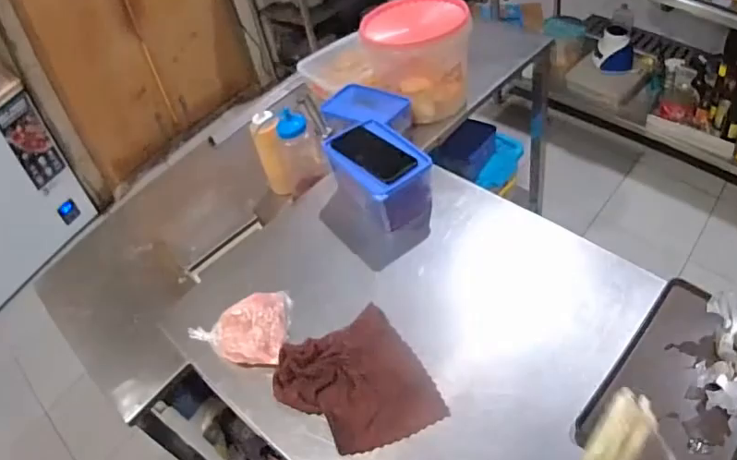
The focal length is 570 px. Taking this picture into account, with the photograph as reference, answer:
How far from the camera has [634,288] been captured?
33.48 inches

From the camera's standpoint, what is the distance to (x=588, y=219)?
195.9 cm

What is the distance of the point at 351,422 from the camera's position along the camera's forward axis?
763 millimetres

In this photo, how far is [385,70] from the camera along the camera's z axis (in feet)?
4.042

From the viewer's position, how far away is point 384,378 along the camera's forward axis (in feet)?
2.599

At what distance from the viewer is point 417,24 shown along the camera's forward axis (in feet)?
3.868

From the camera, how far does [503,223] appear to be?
99.3cm

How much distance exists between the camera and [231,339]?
2.865 feet

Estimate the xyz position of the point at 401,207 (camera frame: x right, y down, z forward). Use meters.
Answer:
(0.056, -0.039, 0.973)

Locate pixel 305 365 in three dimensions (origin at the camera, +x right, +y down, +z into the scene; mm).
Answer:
(-94, 197, 816)

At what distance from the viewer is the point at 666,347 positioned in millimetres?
767

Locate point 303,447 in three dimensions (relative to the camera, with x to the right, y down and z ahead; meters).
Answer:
(-0.096, 0.302, 0.753)
